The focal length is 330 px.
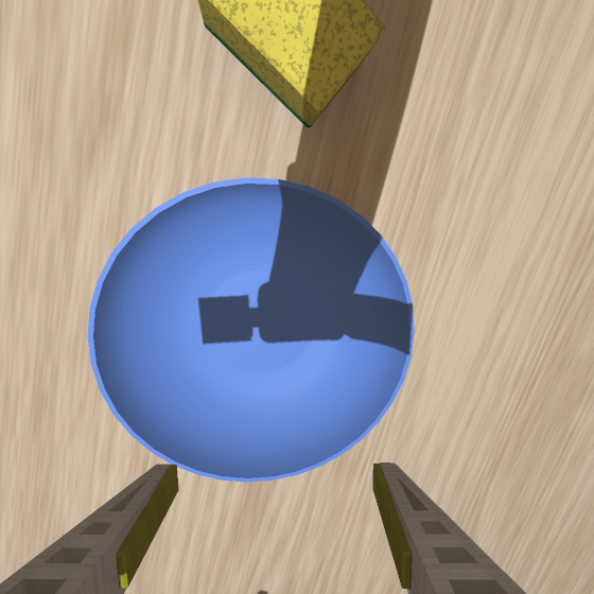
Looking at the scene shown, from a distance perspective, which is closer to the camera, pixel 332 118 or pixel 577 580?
pixel 332 118

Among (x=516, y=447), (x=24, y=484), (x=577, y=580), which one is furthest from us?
(x=577, y=580)

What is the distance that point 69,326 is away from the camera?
0.235 metres

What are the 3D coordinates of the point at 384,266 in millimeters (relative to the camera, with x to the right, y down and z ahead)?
(56, -19, 213)

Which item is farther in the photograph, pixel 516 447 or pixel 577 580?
pixel 577 580

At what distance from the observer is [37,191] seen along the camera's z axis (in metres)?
0.212

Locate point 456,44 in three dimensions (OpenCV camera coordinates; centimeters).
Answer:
(10.7, -17.0, 22.2)

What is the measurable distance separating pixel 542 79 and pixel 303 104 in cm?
18.1

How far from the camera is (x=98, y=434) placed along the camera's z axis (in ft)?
0.845

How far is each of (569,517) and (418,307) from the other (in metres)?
0.304

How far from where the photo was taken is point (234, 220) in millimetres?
213

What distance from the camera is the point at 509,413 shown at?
30.4cm

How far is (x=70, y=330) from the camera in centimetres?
23.6

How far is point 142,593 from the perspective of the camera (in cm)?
30.1

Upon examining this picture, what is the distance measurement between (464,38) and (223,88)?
16.5cm

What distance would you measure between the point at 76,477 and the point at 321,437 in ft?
0.655

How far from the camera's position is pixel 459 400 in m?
0.294
